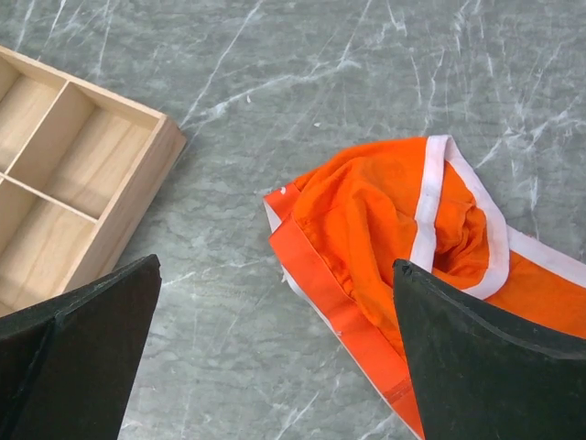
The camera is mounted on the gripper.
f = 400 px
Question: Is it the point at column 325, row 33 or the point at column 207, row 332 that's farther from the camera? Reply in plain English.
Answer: Of the point at column 325, row 33 and the point at column 207, row 332, the camera is farther from the point at column 325, row 33.

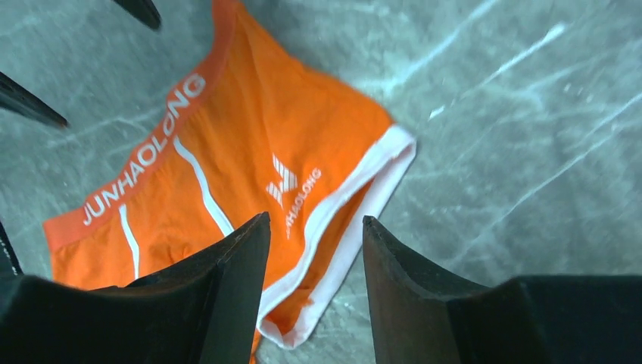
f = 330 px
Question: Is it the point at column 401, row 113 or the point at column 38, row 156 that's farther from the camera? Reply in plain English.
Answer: Of the point at column 401, row 113 and the point at column 38, row 156, the camera is farther from the point at column 38, row 156.

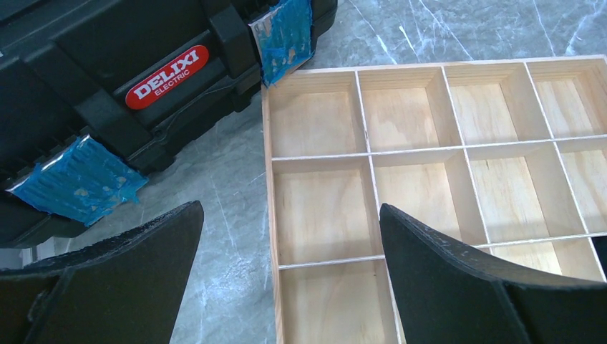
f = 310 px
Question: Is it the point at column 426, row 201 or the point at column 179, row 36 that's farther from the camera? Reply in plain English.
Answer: Of the point at column 426, row 201 and the point at column 179, row 36, the camera is farther from the point at column 426, row 201.

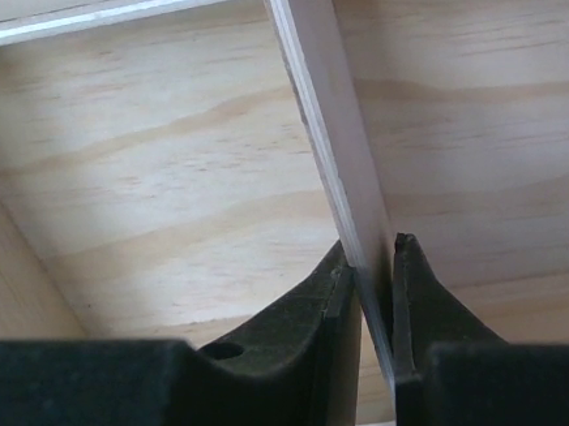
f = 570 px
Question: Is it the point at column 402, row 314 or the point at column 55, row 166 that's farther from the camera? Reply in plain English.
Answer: Of the point at column 402, row 314 and the point at column 55, row 166, the camera is farther from the point at column 55, row 166.

